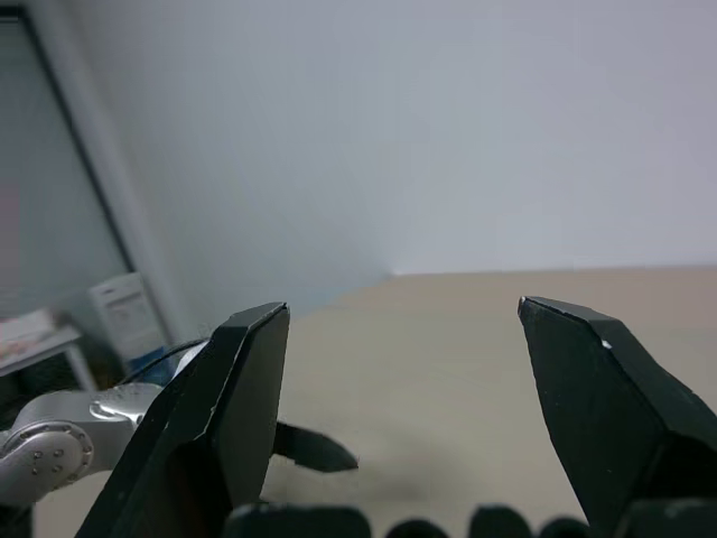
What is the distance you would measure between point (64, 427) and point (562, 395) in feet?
1.058

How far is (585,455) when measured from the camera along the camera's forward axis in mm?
75

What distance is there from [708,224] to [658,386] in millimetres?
614

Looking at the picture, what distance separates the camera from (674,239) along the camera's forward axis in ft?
1.855

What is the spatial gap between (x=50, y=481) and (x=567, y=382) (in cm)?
33.7

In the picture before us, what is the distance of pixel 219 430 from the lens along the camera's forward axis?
0.061 meters

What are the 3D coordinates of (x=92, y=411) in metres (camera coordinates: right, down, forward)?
(-0.185, 0.102, 0.311)

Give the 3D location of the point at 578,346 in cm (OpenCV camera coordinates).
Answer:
(4.0, 1.4, 7.8)

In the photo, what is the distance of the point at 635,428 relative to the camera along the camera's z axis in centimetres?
6.4

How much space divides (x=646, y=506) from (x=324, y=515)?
0.121ft

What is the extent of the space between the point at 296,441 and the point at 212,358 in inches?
10.37

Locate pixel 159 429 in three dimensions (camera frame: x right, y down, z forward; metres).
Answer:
(-0.027, 0.022, 0.061)

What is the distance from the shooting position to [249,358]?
0.238 ft

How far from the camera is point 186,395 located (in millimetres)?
65

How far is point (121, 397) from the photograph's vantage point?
1.068ft

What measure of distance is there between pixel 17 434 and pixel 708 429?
14.15 inches

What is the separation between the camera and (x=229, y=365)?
0.069 m

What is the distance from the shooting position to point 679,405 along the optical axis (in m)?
0.061
